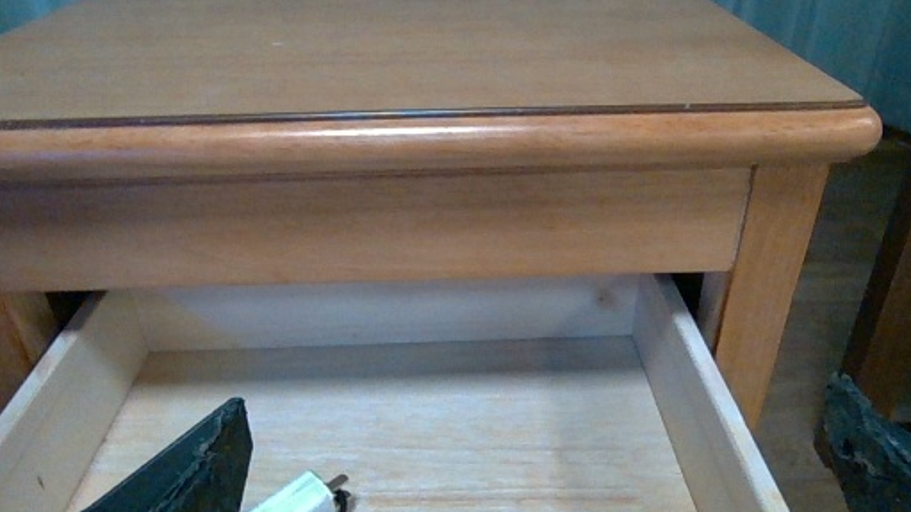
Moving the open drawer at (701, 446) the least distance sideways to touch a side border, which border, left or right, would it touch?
right

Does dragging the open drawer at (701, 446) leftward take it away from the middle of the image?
no

